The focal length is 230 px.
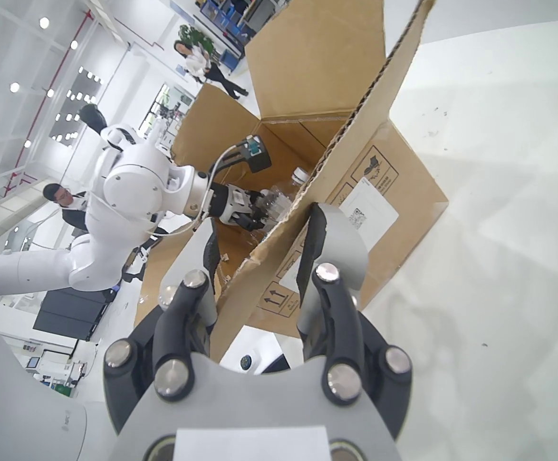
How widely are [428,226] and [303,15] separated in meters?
0.266

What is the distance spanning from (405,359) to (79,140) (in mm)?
7941

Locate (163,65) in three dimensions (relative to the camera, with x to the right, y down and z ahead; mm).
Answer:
(-3137, -4466, 5704)

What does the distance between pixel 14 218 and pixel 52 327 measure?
3.154 meters

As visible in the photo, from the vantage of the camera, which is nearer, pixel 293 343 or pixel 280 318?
pixel 280 318

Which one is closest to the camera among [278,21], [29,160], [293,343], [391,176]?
[391,176]

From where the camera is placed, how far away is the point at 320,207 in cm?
11.7

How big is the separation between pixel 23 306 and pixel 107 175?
685.7cm

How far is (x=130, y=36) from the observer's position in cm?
522.1

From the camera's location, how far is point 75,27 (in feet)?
15.194

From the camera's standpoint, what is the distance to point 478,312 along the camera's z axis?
0.216m

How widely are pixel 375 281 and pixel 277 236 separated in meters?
0.203

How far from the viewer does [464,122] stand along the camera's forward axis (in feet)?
0.975

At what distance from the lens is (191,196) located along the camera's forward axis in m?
0.329

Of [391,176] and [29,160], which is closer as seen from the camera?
[391,176]

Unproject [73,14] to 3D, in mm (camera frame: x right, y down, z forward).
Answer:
(-4786, -5063, 4357)

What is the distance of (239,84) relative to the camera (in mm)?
4399

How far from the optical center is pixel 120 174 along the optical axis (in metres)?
0.267

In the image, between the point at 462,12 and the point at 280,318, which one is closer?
the point at 280,318

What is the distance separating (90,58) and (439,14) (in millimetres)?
7661

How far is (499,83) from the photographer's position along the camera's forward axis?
27.7 cm

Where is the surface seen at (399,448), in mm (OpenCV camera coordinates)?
(117, 212, 216)

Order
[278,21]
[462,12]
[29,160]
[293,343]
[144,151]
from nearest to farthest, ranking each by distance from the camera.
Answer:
1. [278,21]
2. [144,151]
3. [293,343]
4. [462,12]
5. [29,160]
